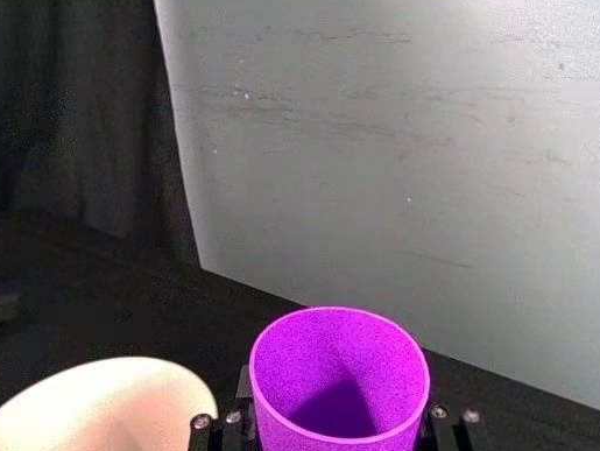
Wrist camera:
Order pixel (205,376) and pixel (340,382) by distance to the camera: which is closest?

It looks like pixel (340,382) is nearer.

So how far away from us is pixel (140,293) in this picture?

Pixel (140,293) sits about 542 mm away.

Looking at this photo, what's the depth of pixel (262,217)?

The camera is 912 mm from pixel (262,217).

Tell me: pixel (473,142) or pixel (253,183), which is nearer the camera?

Pixel (473,142), by the look of it.

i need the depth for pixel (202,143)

I'd estimate 938 mm.

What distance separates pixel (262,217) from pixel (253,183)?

Close to 70 mm.

